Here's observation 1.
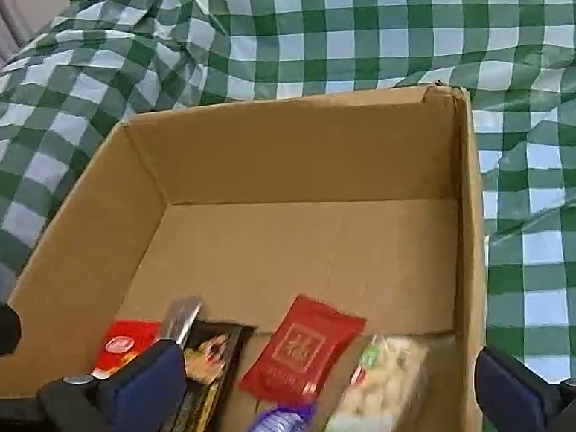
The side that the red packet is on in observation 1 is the left.
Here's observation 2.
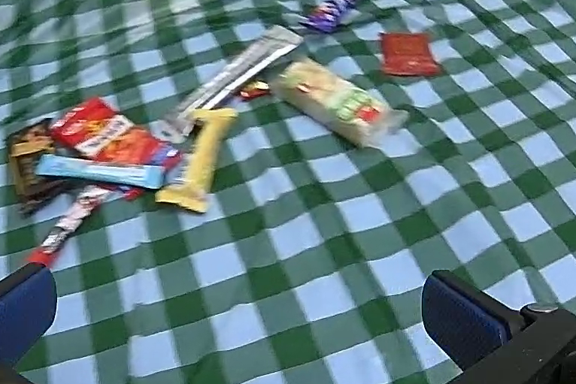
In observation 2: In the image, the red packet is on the right.
